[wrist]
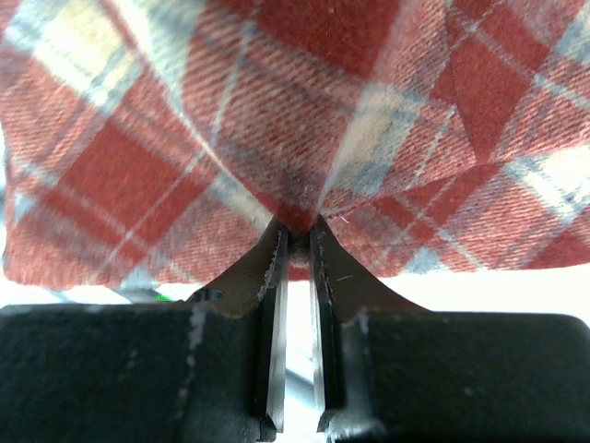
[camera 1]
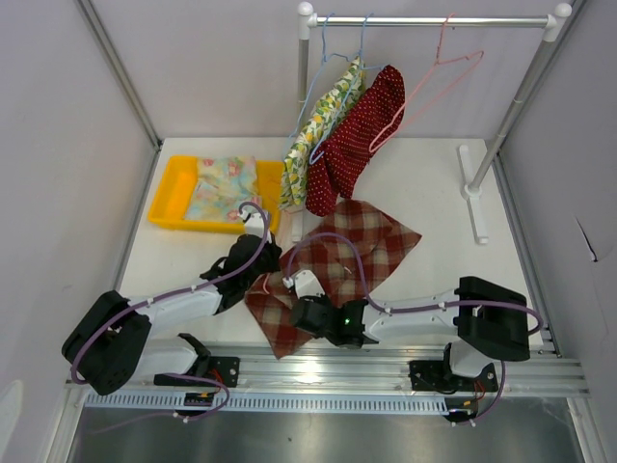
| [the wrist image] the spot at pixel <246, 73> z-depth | 14.3cm |
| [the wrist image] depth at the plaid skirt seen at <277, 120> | 14.5cm |
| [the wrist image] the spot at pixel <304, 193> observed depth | 14.5cm |
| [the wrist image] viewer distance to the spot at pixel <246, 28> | 13.8cm |
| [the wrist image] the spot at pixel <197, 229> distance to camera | 16.8cm |
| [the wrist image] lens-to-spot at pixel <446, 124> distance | 15.5cm |
